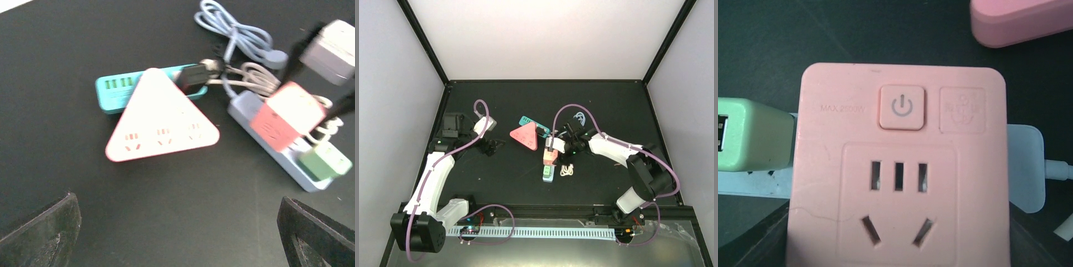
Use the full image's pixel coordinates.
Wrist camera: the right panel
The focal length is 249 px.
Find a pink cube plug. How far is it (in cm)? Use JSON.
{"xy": [898, 166], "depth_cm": 6.8}
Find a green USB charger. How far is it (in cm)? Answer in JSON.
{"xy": [740, 134], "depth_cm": 8.6}
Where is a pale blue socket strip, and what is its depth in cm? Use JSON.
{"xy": [1024, 166], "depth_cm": 12.2}
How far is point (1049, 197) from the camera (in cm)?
14.4
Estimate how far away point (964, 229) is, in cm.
6.3
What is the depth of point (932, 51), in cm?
16.0
